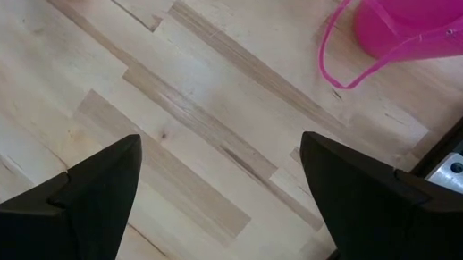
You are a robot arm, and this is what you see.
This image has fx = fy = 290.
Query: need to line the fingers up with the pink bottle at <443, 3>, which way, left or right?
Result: right
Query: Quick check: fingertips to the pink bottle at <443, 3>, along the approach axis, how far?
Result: 2.4 inches
